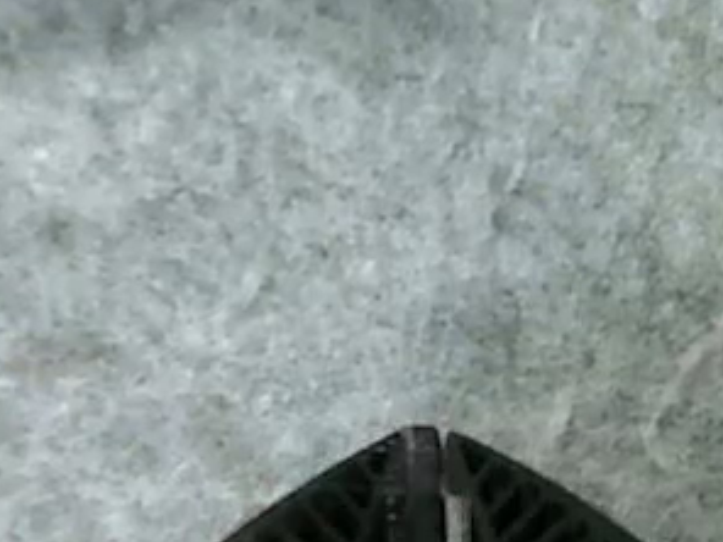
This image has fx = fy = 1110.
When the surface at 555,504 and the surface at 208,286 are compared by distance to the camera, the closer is the surface at 555,504.
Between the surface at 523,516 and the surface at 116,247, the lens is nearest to the surface at 523,516.
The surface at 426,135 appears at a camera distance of 13 cm.
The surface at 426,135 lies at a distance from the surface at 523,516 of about 5 cm.
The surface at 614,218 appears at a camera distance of 13 cm.
